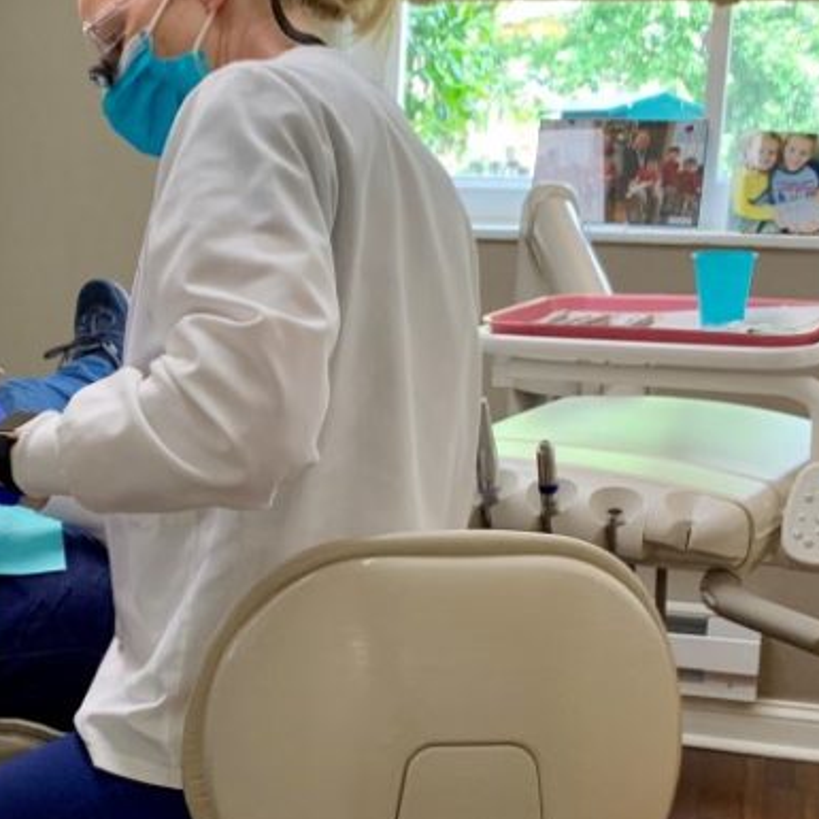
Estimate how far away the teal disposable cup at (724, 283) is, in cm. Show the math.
Opposite edges: (724, 249), (724, 328)
True size ≈ 8.8 cm
Size in pixels = 328 − 249 = 79 px
Focal length ≈ 1730 px
Depth = focal length × true size / size in pixels = 1730 × 8.8 / 79 = 192.7 cm
